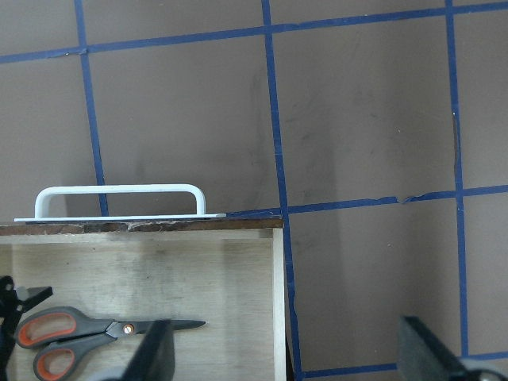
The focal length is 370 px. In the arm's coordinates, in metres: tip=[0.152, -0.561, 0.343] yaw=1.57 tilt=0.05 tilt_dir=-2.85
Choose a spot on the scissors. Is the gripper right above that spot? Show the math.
Scissors: pixel (73, 333)
Where the gripper would land: (272, 243)
Gap right in the image ≈ -0.208 m
Gap up in the image ≈ -0.098 m
Image right, in the arm's axes = (cos(yaw), sin(yaw)) = (cos(1.57), sin(1.57)) = (0.001, 1.000)
Image up, in the arm's axes = (-sin(yaw), cos(yaw)) = (-1.000, 0.001)
Move = gap right * image right + gap up * image up = -0.208 * (0.001, 1.000) + (-0.098) * (-1.000, 0.001) = (0.098, -0.208) m
Goal = tip + move = (0.152, -0.561) + (0.098, -0.208) = (0.250, -0.769) m
Distance to move = sqrt(0.098^2 + (-0.208)^2) = 0.230 m
Lined up (within 0.02 m)? 0.230 >= 0.02, so no
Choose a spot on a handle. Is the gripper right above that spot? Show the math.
Handle: pixel (57, 323)
Where the gripper would land: (272, 243)
Gap right in the image ≈ -0.227 m
Gap up in the image ≈ -0.088 m
Image right, in the arm's axes = (cos(yaw), sin(yaw)) = (cos(1.57), sin(1.57)) = (0.001, 1.000)
Image up, in the arm's axes = (-sin(yaw), cos(yaw)) = (-1.000, 0.001)
Move = gap right * image right + gap up * image up = -0.227 * (0.001, 1.000) + (-0.088) * (-1.000, 0.001) = (0.088, -0.227) m
Goal = tip + move = (0.152, -0.561) + (0.088, -0.227) = (0.240, -0.788) m
Distance to move = sqrt(0.088^2 + (-0.227)^2) = 0.243 m
Lined up (within 0.02 m)? 0.243 >= 0.02, so no
